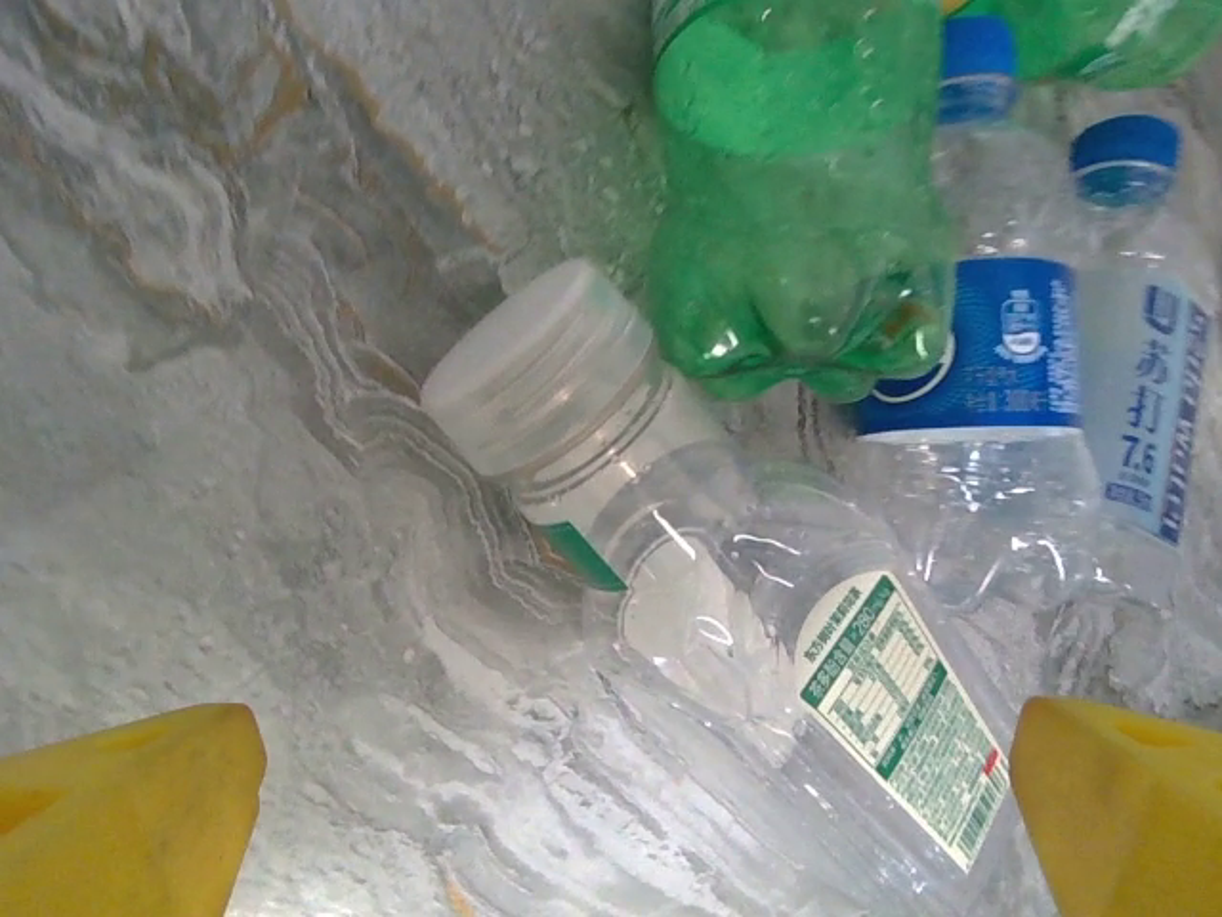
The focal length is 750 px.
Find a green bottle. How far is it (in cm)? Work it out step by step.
Position in the image: (802, 190)
Endpoints: (667, 200), (936, 200)
Size in pixels = 936 − 667 = 269 px
True size ≈ 5.3 cm
Depth = focal length × true size ÷ size in pixels = 750 × 5.3 ÷ 269 = 14.8 cm
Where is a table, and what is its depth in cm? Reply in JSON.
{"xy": [191, 384], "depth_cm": 12.9}
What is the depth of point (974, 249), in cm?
18.5
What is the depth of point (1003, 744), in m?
0.167
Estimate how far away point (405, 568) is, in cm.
15.1
